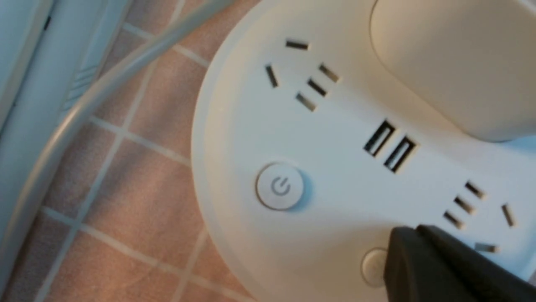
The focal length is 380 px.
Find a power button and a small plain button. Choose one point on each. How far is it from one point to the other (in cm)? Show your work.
Power button: pixel (279, 187), depth ~ 12.0 cm
Small plain button: pixel (372, 263), depth ~ 12.1 cm
Difference across the image ~ 3.8 cm
Depth difference = 12.1 - 12.0 = 0.1 cm
Distance = sqrt(difference across the image**2 + depth difference**2) = sqrt(3.8**2 + 0.1**2) = 3.8 cm
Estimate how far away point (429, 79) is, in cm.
11.4
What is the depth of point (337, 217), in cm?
12.2
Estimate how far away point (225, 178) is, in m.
0.122
